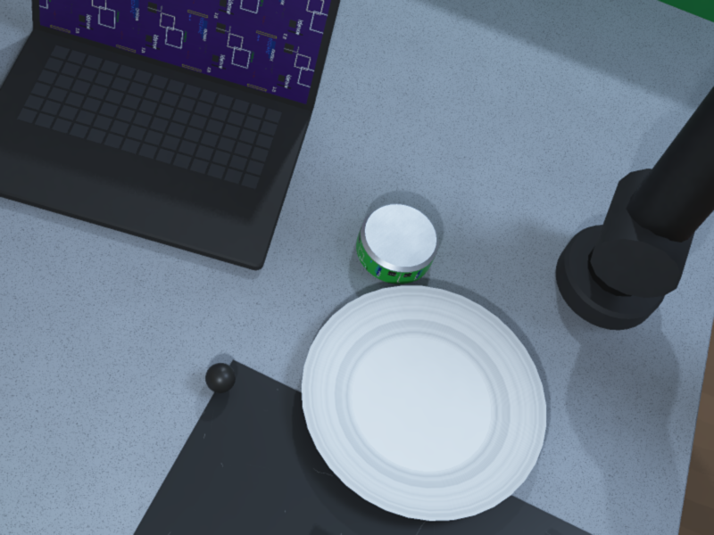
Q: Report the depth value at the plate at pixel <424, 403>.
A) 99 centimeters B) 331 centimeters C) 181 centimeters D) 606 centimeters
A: A
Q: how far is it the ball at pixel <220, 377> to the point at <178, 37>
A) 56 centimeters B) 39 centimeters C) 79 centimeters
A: B
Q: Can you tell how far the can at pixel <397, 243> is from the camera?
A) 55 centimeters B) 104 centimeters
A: B
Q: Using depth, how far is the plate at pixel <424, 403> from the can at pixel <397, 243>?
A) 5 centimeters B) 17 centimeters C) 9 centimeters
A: B
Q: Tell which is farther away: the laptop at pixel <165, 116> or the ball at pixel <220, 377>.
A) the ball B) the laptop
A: B
